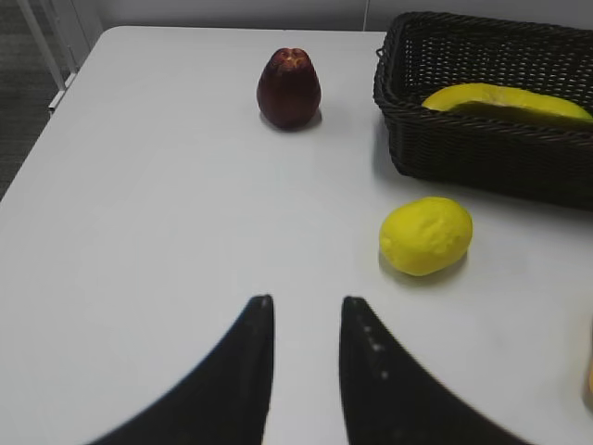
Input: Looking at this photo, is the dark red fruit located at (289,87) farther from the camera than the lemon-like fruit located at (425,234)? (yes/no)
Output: yes
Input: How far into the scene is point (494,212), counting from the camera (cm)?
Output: ~42.2 cm
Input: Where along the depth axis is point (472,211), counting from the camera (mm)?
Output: ~424 mm
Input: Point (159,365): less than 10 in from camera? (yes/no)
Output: no
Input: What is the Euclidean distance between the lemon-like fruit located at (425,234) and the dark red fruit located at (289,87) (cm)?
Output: ~21.5 cm
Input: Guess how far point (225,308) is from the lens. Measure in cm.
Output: ~36.3 cm
